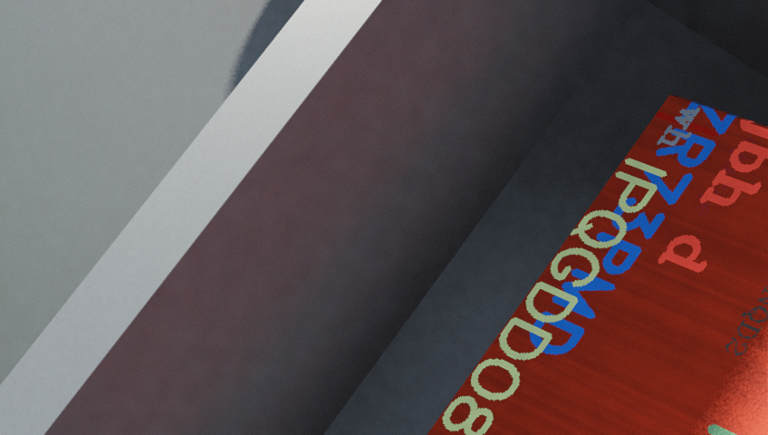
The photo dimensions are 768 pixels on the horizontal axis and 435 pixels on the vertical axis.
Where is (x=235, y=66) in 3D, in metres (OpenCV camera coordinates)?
(-0.039, -0.040, 0.493)

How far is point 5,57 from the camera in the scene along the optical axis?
49.3cm

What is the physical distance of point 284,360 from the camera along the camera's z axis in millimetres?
356

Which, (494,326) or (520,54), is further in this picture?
(494,326)

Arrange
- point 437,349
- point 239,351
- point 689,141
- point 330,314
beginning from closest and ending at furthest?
point 239,351 < point 330,314 < point 689,141 < point 437,349

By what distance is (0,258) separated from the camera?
477mm

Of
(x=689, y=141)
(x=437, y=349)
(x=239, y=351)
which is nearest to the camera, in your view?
(x=239, y=351)

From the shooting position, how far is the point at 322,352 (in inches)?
15.27

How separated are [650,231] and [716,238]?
0.016 metres

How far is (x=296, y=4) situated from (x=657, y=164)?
4.89 inches

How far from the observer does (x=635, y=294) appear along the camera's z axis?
1.320 feet

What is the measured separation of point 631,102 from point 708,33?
0.090 ft

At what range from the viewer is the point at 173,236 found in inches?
9.79

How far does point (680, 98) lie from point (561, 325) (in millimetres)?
63

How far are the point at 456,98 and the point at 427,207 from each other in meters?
0.049

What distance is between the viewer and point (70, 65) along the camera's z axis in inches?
19.39

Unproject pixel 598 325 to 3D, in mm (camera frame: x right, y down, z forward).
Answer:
(46, 23, 402)

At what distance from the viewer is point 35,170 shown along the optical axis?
484mm

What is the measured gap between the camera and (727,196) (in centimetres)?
40.6

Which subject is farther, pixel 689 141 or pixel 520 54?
pixel 689 141

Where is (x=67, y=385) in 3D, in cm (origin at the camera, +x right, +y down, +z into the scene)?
(-4.1, 2.2, 24.3)

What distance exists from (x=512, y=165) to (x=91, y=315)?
235mm
